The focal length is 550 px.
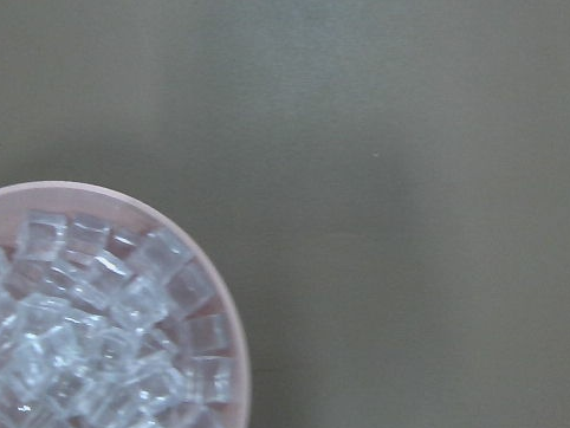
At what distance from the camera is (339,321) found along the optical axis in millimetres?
363

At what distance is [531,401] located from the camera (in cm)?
35.3

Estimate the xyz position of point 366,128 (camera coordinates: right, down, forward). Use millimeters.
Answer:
(57, -60, 380)

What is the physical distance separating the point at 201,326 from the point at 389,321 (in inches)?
4.98

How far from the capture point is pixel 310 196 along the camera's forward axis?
375 millimetres

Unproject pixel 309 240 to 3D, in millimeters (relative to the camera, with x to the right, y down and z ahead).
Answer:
(16, 18, 370)

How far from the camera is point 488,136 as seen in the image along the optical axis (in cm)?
37.7

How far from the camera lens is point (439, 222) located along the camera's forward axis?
14.56 inches

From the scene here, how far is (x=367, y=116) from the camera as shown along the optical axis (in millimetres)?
381

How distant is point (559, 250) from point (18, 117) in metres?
0.385

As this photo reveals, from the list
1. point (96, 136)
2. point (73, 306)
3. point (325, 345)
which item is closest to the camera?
point (73, 306)

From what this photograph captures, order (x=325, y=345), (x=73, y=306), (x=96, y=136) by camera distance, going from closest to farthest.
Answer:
(x=73, y=306), (x=325, y=345), (x=96, y=136)

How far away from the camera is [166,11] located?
1.300 ft

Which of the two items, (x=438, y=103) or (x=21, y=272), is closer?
(x=21, y=272)

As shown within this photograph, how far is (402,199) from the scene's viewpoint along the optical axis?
0.373 metres

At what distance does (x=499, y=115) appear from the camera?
1.242 ft

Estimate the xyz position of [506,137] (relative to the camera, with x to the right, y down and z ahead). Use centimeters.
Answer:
(15.4, -5.3, 37.6)

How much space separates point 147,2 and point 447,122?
235 mm

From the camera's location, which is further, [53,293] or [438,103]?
[438,103]

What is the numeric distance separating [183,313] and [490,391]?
0.202m

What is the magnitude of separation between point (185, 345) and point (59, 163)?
16.5 centimetres

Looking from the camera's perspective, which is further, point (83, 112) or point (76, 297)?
point (83, 112)

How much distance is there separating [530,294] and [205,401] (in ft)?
0.718
